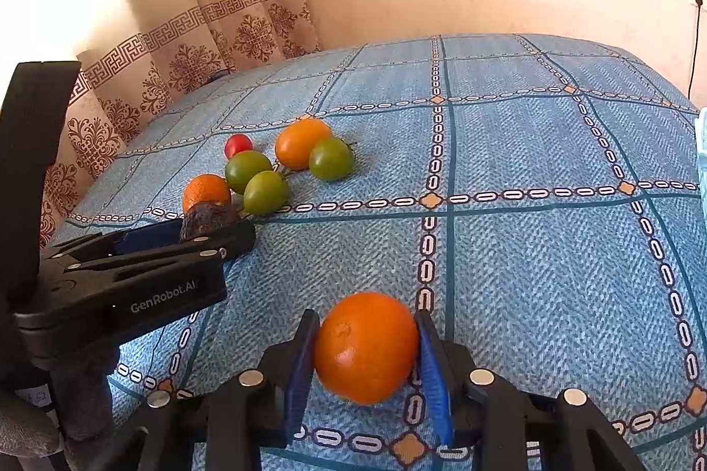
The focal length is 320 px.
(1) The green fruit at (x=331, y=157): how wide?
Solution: 31 millimetres
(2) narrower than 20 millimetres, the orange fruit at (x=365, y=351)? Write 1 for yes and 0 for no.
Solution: 0
